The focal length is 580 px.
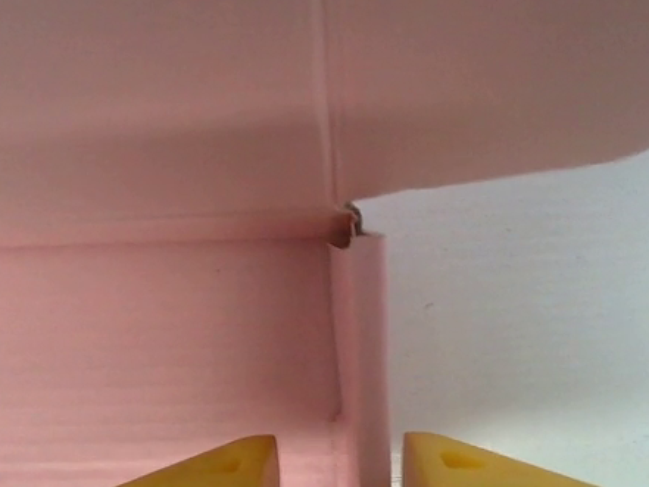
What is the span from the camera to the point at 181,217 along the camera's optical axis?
108mm

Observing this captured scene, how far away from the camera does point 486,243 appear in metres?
0.114

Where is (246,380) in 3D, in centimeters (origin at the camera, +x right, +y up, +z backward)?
(-1.5, -2.7, -11.4)

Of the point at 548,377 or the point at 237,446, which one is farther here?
the point at 548,377

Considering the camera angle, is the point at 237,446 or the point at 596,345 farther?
the point at 596,345

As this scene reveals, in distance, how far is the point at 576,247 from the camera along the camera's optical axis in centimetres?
11.4

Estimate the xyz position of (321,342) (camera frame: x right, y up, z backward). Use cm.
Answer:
(-0.1, -1.9, -11.2)

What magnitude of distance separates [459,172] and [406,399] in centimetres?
4.6

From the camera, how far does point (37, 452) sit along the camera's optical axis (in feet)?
0.384

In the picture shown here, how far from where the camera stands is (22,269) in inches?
4.46

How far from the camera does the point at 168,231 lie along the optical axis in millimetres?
109

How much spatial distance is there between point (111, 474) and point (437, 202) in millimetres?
86

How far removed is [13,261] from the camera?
0.370 feet

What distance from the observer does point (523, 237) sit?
0.373 ft

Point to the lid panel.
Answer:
(523, 25)

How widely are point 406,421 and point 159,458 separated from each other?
51 millimetres

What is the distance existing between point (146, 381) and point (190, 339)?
0.013 meters
